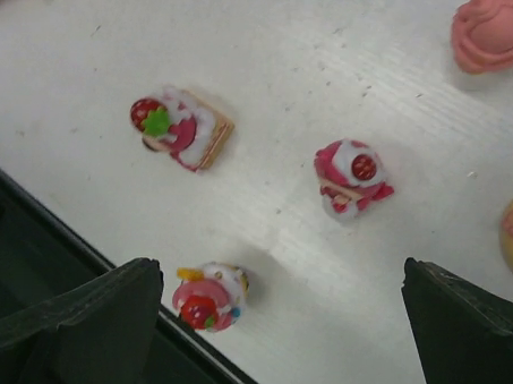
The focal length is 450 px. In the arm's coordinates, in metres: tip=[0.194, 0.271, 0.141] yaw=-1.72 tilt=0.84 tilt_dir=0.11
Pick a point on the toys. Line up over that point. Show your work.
Toys: pixel (351, 178)
Where the gripper would land: (332, 212)
Offset right in the image ≈ 0.015 m
Offset up in the image ≈ 0.021 m
Image right, in the arm's axes = (cos(yaw), sin(yaw)) = (cos(-1.72), sin(-1.72)) = (-0.149, -0.989)
Image up, in the arm's axes = (-sin(yaw), cos(yaw)) = (0.989, -0.149)
Move = offset right × image right + offset up × image up = 0.015 × (-0.149, -0.989) + 0.021 × (0.989, -0.149) = (0.019, -0.018) m
Target = tip + move = (0.194, 0.271) + (0.019, -0.018) = (0.213, 0.253) m
Distance to move = √(0.019² + (-0.018)²) = 0.026 m
Lined up before moving (within 0.02 m)? 0.026 ≥ 0.02, so no
